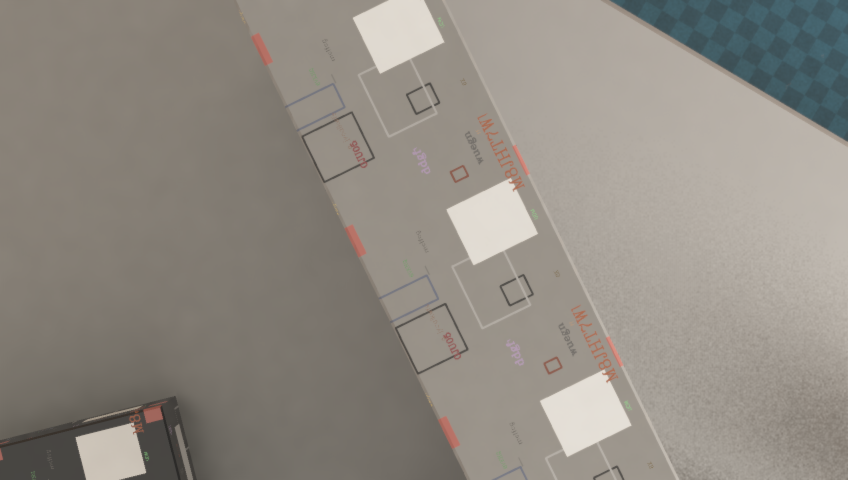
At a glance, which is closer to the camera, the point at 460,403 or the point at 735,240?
the point at 460,403

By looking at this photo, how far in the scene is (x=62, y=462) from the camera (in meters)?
1.018

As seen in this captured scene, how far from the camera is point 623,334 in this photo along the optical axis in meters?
1.076

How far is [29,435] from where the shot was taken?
1047 millimetres

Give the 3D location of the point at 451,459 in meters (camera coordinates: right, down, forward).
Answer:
(0.011, 0.085, 1.076)

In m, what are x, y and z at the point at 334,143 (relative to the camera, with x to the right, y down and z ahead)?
(-0.025, -0.027, 0.772)

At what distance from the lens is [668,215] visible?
3.530 ft

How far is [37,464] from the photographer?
1.018m

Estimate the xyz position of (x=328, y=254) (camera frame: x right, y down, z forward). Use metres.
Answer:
(-0.037, 0.006, 1.076)

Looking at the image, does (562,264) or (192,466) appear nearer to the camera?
(562,264)

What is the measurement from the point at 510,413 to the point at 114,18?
36.1cm

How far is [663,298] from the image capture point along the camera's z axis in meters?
1.076

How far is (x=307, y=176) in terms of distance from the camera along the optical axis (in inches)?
42.36

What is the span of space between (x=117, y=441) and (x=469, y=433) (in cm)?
27.7

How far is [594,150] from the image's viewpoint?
1076 mm

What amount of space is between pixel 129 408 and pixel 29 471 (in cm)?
6.0

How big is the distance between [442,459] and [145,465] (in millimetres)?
123

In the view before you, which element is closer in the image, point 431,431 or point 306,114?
point 306,114

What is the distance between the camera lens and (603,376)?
30.39 inches

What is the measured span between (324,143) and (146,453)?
278mm
